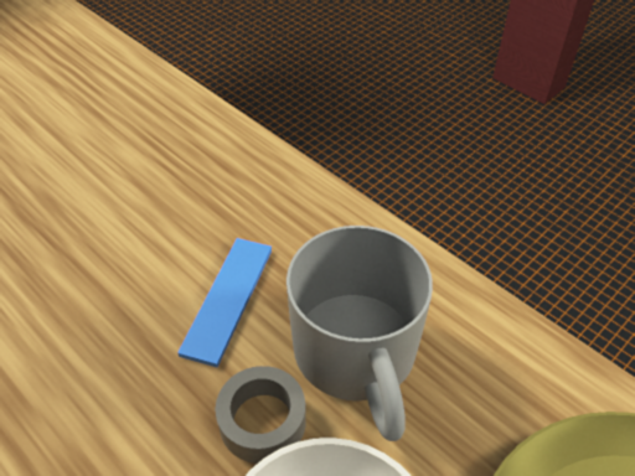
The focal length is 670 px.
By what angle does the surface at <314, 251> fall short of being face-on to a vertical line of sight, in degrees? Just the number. 89
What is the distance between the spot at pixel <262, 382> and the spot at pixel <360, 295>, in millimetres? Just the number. 89
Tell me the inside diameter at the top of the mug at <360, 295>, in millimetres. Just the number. 73
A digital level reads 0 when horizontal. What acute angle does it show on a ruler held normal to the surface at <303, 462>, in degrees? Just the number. 29
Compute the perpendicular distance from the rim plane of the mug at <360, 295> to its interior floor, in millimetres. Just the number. 62
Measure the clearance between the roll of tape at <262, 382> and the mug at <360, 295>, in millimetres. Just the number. 11
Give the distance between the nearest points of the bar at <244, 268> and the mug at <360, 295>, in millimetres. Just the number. 35
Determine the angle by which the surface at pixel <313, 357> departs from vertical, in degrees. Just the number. 2
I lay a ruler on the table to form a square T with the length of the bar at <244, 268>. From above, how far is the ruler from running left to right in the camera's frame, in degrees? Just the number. 17
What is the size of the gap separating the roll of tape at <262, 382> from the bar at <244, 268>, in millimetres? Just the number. 20
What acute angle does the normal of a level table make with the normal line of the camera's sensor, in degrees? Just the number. 41
